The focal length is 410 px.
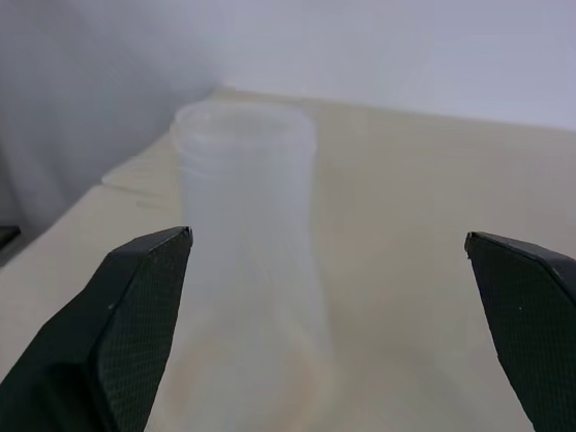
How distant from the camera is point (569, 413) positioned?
63 millimetres

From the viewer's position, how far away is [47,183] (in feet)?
2.799

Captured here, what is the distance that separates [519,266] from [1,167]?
1.022 meters

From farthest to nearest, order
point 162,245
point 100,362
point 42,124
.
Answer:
point 42,124, point 162,245, point 100,362

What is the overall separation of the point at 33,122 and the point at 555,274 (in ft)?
3.090

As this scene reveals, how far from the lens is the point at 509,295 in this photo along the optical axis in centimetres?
8.1

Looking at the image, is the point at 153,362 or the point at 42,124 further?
the point at 42,124

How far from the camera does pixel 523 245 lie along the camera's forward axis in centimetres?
8.5

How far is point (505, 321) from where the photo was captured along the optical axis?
0.082 metres

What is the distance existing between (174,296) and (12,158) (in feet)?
3.086

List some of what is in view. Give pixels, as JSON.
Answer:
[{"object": "bottle", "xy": [245, 280]}]

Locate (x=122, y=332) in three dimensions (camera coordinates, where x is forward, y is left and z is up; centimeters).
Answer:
(6.4, 2.6, -1.8)

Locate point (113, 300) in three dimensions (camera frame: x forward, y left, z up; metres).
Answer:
(0.064, 0.027, -0.013)

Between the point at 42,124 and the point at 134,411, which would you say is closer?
the point at 134,411

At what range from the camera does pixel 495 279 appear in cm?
8.7

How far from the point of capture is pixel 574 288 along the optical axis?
66mm

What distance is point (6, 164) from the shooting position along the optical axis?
2.812 ft

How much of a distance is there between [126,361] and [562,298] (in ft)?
0.236
